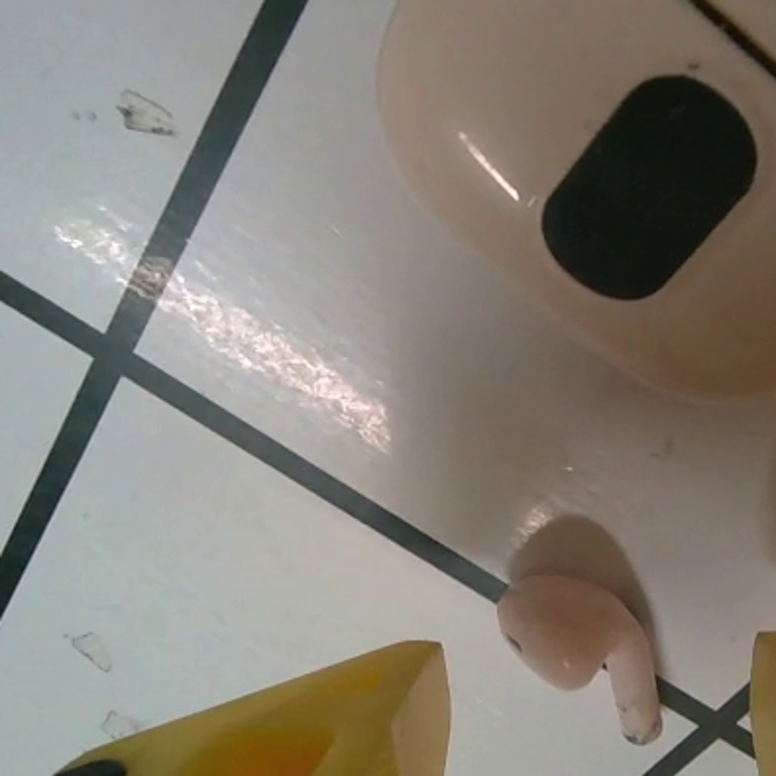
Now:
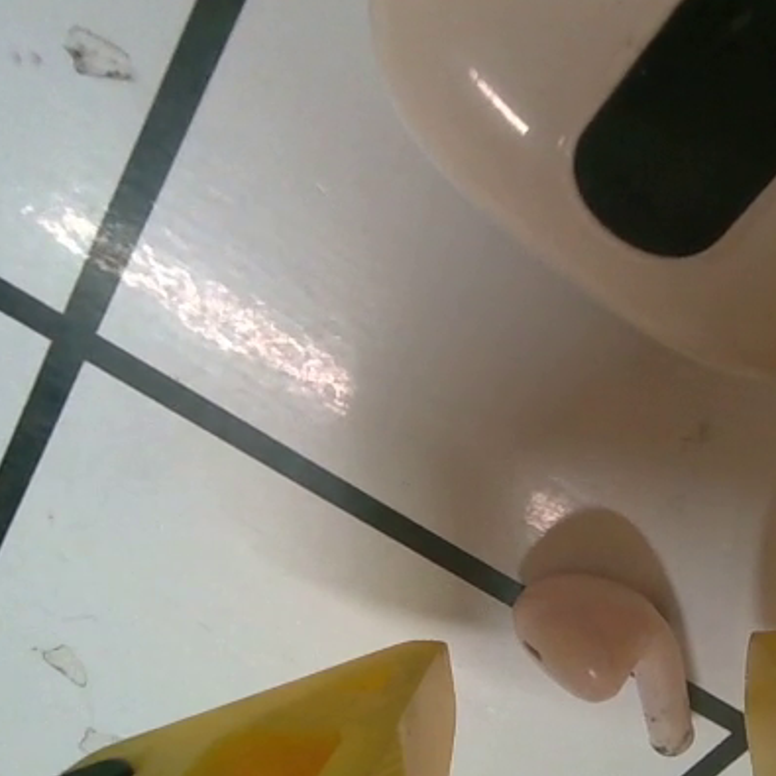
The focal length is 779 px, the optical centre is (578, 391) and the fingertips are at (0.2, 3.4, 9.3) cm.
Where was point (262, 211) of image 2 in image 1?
[281, 248]
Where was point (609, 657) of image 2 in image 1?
[583, 650]
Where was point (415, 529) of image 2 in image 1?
[412, 532]
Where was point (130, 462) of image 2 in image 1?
[158, 466]
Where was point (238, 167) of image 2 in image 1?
[262, 210]
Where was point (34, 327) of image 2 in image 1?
[79, 345]
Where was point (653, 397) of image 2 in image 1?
[623, 417]
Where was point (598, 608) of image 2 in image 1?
[574, 605]
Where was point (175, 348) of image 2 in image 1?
[202, 366]
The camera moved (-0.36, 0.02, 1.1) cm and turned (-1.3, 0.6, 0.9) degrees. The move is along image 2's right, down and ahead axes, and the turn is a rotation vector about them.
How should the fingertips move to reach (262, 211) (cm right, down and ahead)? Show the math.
Same point in image 1: (281, 248)
Lens distortion: small
With the camera's turn undone = (281, 248) rotated by (1.3, -0.6, -0.9) degrees = (268, 234)
Shift in y = 234 - 211 = 23 px
Pixels from centre = 234 - 391 = -157 px
Depth = (focal length · move down - pixels from centre · move ahead) / shift = (779 · 0.02 - (-157) · 1.1) / 23 = (15.58 - (-172.7)) / 23 = 188.28 / 23 = 8.2 cm
Right of the camera = (x - centre x) · depth / focal length = (262 - 578) · 8.2 / 779 = -3.3 cm
Down from the camera = (y - centre y) · depth / focal length = (211 - 391) · 8.2 / 779 = -1.9 cm
From the fingertips = (right, down, depth) - fingertips = (-3.3, -1.9, 8.2) - (0.2, 3.4, 9.3) = (-3.5, -5.3, -1.1) cm
Between the fingers? no
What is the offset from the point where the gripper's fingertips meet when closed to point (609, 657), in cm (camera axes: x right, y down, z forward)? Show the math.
Same point in image 1: (583, 650)
Lens distortion: small
With the camera's turn undone = (583, 650) rotated by (1.3, -0.6, -0.9) degrees = (579, 630)
Shift in x = 579 - 609 = -30 px
Pixels from centre = 579 - 578 = 1 px
Depth = (focal length · move right - pixels from centre · move ahead) / shift = (779 · (-0.36) - 1 · 1.1) / (-30) = (-280.44 - 1.1) / (-30) = -281.54 / (-30) = 9.4 cm
Right of the camera = (x - centre x) · depth / focal length = (609 - 578) · 9.4 / 779 = 0.4 cm
Down from the camera = (y - centre y) · depth / focal length = (657 - 391) · 9.4 / 779 = 3.2 cm
From the fingertips = (right, down, depth) - fingertips = (0.4, 3.2, 9.4) - (0.2, 3.4, 9.3) = (0.2, -0.2, 0.1) cm
Between the fingers? yes
